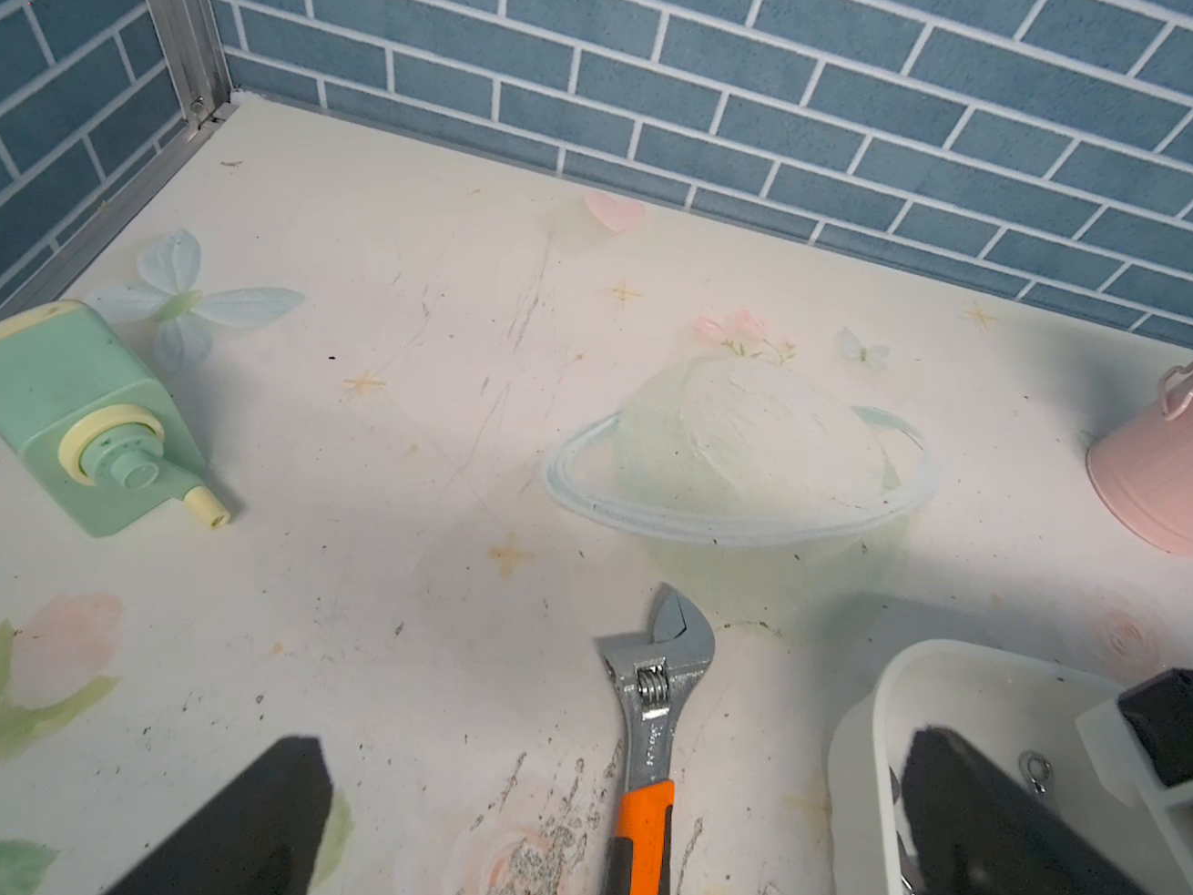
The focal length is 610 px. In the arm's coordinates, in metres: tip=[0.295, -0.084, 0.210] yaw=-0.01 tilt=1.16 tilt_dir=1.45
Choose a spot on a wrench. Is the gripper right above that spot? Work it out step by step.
Wrench: pixel (660, 664)
Spot straight below the gripper: (495, 852)
Error right in the picture ≈ 0.069 m
Error up in the picture ≈ 0.071 m
Picture right, in the arm's axes = (cos(yaw), sin(yaw)) = (cos(-0.01), sin(-0.01)) = (1.000, -0.010)
Picture up, in the arm's axes = (-sin(yaw), cos(yaw)) = (0.010, 1.000)
Move = error right · picture right + error up · picture up = 0.069 · (1.000, -0.010) + 0.071 · (0.010, 1.000) = (0.070, 0.070) m
Target = tip + move = (0.295, -0.084) + (0.070, 0.070) = (0.365, -0.014) m
Distance to move = √(0.070² + 0.070²) = 0.099 m
Lined up (within 0.02 m)? 0.099 ≥ 0.02, so no
